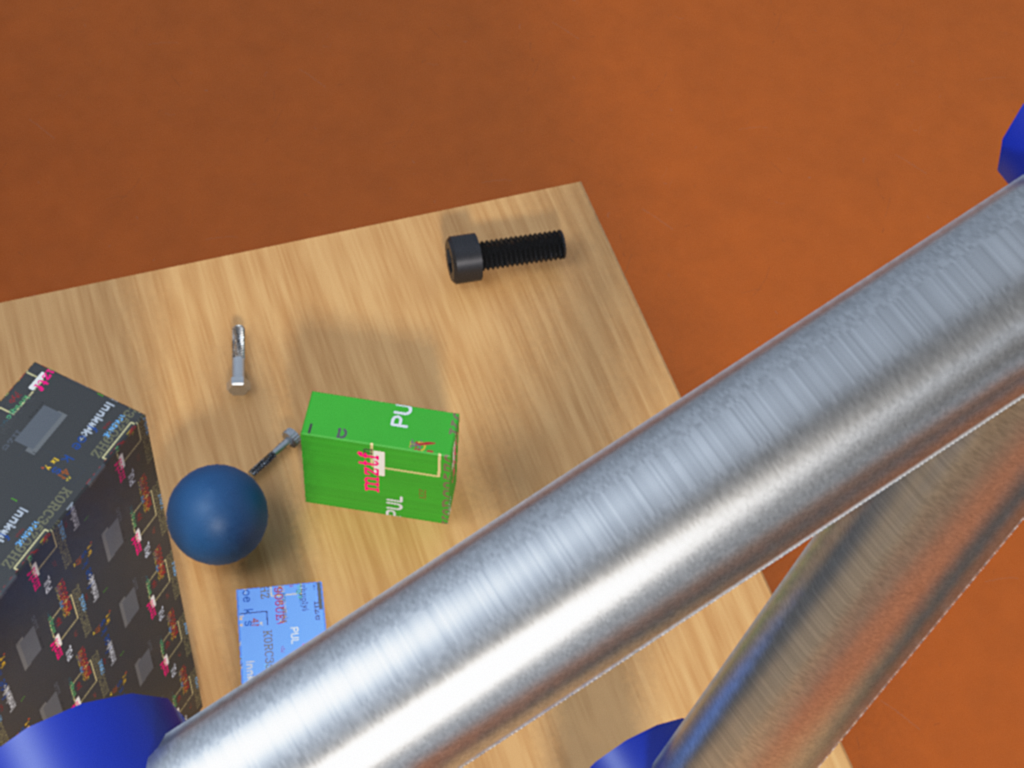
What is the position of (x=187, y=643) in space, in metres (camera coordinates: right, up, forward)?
(-0.164, -0.131, 0.903)

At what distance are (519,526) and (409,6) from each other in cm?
226.3

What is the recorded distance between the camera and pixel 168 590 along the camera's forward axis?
0.849m

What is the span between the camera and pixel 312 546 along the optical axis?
40.51 inches

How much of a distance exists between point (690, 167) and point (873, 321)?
204.2cm

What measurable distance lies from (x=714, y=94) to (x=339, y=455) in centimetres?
168.2

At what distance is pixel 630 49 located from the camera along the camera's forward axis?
2618 mm

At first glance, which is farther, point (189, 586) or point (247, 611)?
point (189, 586)

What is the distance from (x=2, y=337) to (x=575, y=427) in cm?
35.9

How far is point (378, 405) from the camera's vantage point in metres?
1.002

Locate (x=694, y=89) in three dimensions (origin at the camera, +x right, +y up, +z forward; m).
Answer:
(0.263, 0.425, 2.576)

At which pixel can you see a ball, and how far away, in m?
(217,514), 0.977 m

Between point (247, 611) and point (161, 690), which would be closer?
point (247, 611)

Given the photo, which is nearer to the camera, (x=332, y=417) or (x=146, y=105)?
(x=332, y=417)

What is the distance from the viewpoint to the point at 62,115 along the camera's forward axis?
8.137 feet

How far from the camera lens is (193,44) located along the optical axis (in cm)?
257.6

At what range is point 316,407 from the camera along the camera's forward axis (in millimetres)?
999

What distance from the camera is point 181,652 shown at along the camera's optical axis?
0.900 meters
